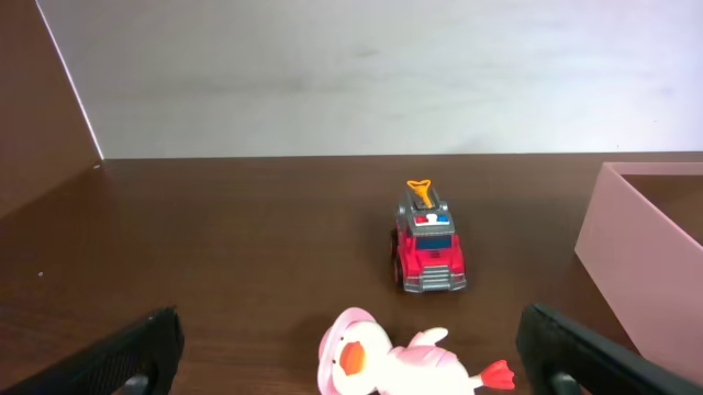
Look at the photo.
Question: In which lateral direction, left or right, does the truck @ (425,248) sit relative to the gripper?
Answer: right

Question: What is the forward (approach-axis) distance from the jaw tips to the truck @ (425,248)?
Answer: around 20.5 centimeters

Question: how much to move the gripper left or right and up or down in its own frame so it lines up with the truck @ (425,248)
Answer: right 6.7 centimeters and down 11.4 centimeters

